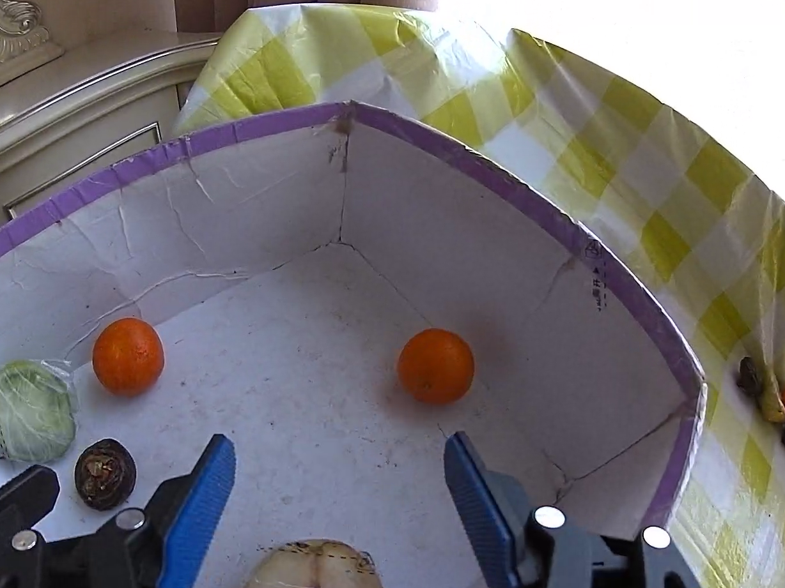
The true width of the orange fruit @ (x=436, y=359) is 42 millimeters.
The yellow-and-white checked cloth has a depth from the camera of 273 millimeters.
